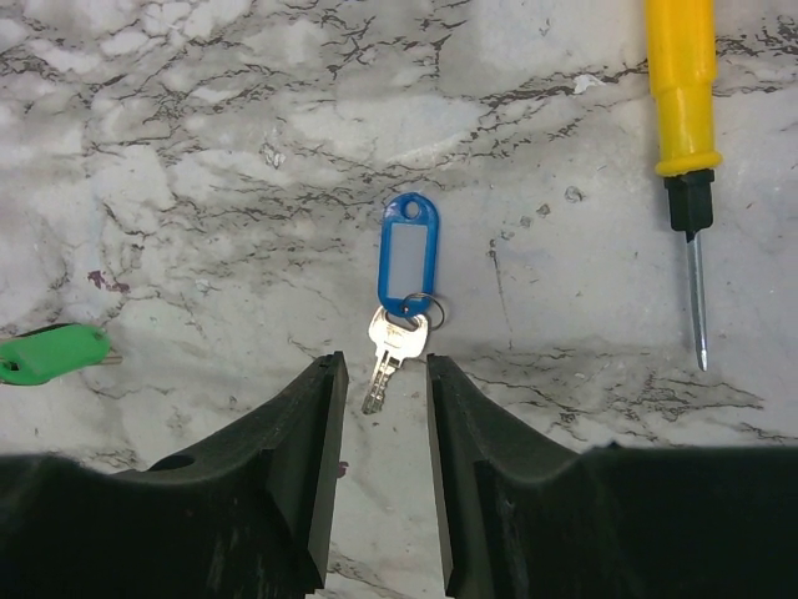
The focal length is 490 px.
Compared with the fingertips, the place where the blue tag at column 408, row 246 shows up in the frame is higher.
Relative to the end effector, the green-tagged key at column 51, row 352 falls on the left.
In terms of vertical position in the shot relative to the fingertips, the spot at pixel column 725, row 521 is further down.
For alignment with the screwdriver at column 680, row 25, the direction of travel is right.
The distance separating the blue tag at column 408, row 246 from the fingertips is 62 millimetres.
